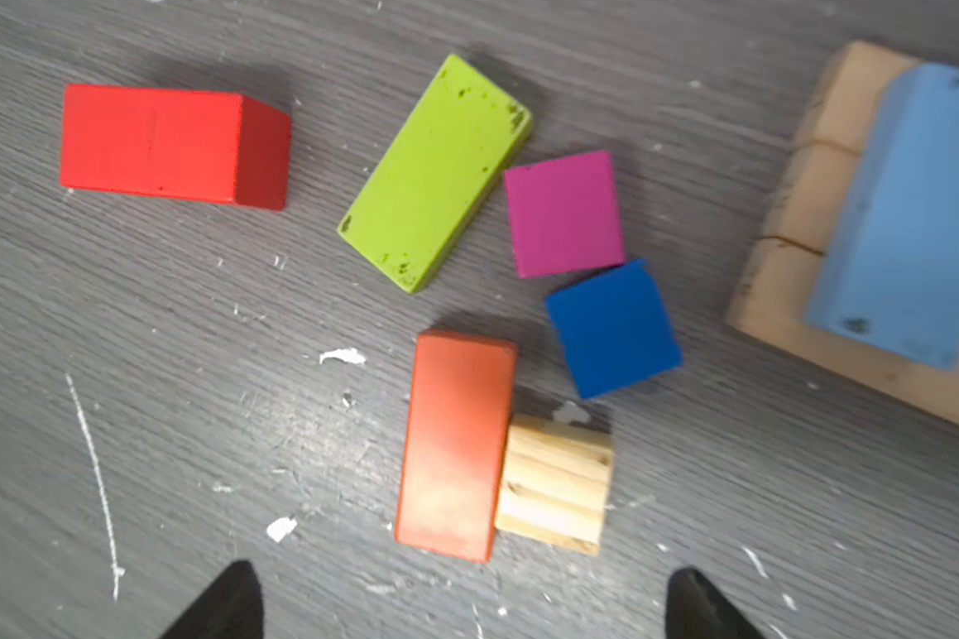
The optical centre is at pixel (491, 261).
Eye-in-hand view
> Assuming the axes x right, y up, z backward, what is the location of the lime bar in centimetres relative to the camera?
(-0.1, 4.0, -15.9)
